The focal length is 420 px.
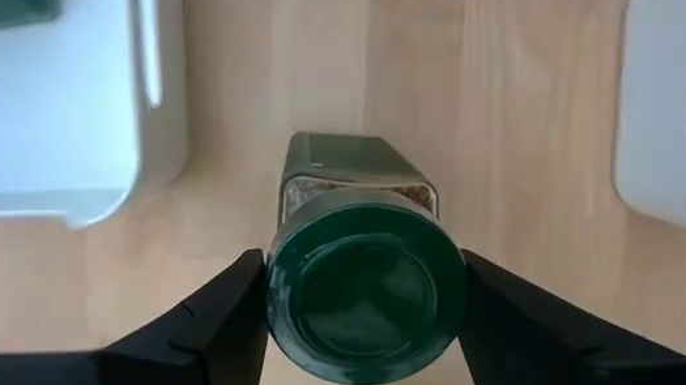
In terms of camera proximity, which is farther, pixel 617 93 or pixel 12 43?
pixel 617 93

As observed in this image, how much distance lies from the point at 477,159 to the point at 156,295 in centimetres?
18.0

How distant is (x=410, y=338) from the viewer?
0.090 meters

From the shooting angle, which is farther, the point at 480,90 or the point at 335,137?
the point at 480,90

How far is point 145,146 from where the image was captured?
13.5 cm

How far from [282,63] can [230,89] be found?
29 mm

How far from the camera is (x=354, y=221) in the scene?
84 mm

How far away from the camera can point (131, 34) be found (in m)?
0.126

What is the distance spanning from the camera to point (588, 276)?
22.8 cm

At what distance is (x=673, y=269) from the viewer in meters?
0.231

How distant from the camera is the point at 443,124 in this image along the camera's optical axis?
0.217m

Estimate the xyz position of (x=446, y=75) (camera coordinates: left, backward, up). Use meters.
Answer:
(-0.051, -0.215, 0.059)

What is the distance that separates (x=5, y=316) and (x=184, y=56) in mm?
166

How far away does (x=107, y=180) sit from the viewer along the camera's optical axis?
0.206 meters

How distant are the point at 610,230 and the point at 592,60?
0.088 meters

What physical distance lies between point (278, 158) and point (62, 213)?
98 millimetres

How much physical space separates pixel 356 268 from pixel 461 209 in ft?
0.484

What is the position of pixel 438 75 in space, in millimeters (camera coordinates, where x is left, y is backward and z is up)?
(-47, -215, 59)

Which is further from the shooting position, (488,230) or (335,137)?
(488,230)

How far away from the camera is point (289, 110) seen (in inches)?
8.33

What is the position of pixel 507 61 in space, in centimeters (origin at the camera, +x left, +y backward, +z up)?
(-8.2, -21.6, 6.5)
